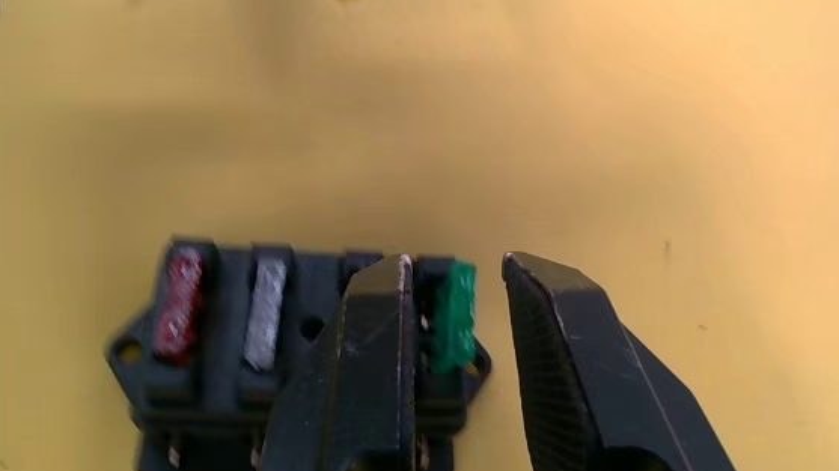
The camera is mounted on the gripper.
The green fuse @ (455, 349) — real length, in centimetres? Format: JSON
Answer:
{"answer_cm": 2.0}
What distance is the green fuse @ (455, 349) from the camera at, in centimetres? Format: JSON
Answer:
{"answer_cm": 10.7}
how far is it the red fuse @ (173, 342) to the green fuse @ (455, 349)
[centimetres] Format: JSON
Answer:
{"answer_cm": 5.0}
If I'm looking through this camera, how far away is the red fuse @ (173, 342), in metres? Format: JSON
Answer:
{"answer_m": 0.103}
